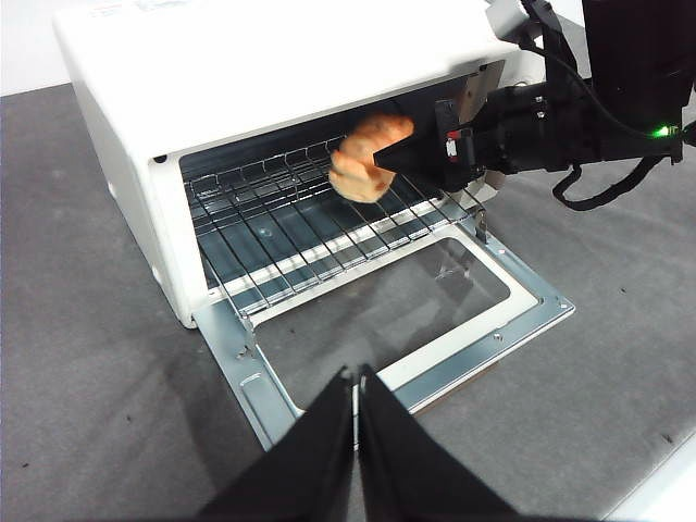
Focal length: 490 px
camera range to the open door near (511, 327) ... 41.8 centimeters
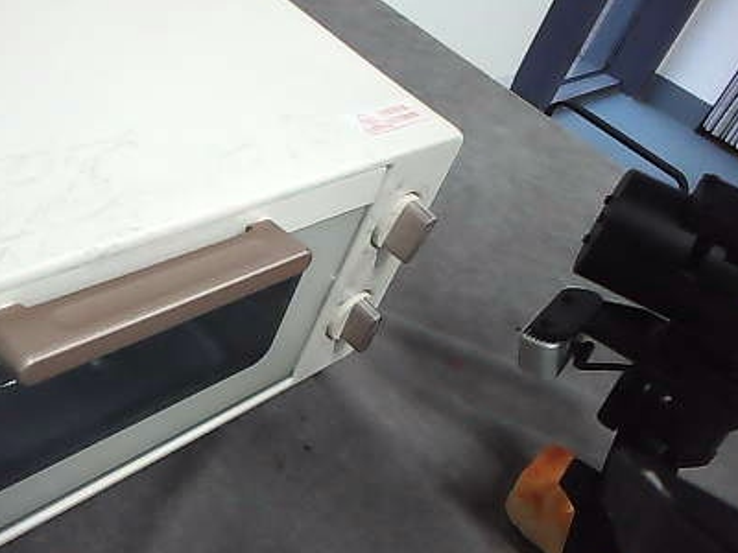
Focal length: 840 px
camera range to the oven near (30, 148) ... 31.3 centimeters
